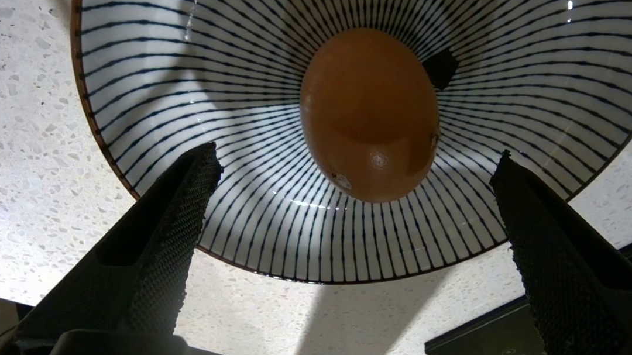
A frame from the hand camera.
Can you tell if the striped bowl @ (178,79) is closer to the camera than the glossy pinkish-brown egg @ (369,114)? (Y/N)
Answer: N.
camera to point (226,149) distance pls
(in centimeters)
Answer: 15.0 cm.
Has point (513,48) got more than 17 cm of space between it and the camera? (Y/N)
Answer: N.
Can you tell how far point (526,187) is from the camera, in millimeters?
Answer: 101 mm.
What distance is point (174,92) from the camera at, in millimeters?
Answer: 130 mm.
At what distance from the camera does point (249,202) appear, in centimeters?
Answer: 16.6 cm.
